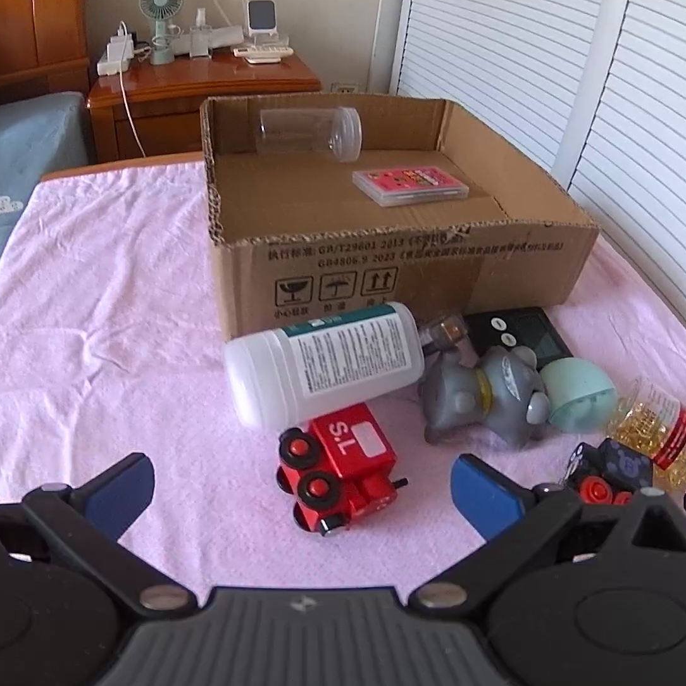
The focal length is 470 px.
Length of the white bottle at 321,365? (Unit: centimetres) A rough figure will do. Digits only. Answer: 9
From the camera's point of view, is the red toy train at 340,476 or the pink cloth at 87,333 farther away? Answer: pink cloth
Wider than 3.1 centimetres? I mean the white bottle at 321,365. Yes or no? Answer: Yes.
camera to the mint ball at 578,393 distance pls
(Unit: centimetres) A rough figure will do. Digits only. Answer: 24
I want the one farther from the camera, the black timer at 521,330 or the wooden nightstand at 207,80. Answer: wooden nightstand
